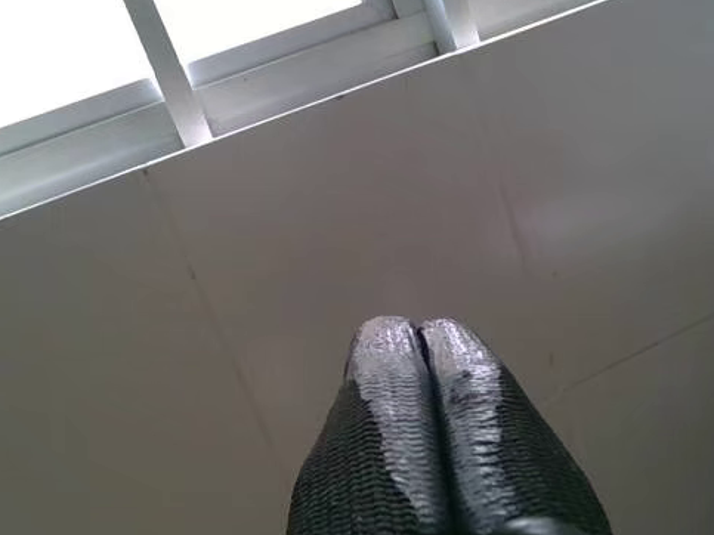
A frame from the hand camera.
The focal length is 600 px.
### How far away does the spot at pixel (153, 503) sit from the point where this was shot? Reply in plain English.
The distance from the camera to the spot at pixel (153, 503) is 0.351 m.

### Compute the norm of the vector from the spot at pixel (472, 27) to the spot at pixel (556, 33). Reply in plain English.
distance from the spot at pixel (472, 27) to the spot at pixel (556, 33) is roughly 0.062 m

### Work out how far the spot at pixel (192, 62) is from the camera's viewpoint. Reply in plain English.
In this image, the depth of the spot at pixel (192, 62) is roughly 0.398 m.

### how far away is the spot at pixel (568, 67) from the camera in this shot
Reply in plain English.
The z-distance from the camera to the spot at pixel (568, 67) is 0.364 m.

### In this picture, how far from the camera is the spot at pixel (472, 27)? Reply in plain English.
From where the picture was taken, the spot at pixel (472, 27) is about 0.399 m away.

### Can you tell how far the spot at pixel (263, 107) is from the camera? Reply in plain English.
Judging by eye, the spot at pixel (263, 107) is 0.406 m from the camera.

